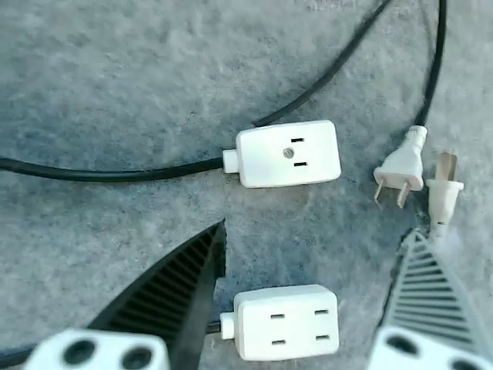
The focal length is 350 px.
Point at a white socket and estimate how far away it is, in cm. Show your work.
Location: (281, 323)
Edge pixels: (221, 328), (337, 319)
Span in the image = √((337 - 221)² + (328 - 319)²) = 116 px
Real span ≈ 5.6 cm
Distance from the camera = focal length × real span / span in the image = 350 × 5.6 / 116 = 16.9 cm
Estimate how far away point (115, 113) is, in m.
0.212
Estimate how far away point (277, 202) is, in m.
0.199
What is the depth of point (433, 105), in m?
0.210
